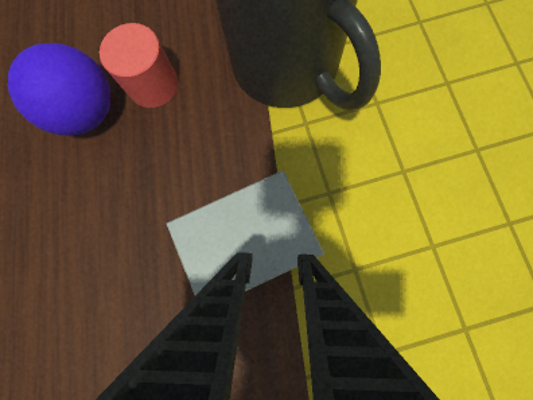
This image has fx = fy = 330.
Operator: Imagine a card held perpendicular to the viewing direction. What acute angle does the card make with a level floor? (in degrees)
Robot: 13°
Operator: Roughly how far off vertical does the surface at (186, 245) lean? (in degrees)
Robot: 90°
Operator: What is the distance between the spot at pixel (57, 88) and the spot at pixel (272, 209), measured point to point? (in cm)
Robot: 13.6 cm
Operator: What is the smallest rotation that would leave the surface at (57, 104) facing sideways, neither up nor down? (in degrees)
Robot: 38°
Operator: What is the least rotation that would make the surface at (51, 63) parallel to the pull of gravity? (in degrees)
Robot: 68°
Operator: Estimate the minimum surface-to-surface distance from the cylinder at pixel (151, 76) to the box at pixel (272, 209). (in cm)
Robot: 8.6 cm
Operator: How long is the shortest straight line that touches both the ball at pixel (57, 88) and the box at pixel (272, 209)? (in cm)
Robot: 8.2 cm
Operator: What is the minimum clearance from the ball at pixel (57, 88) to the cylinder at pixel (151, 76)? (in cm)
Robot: 0.4 cm
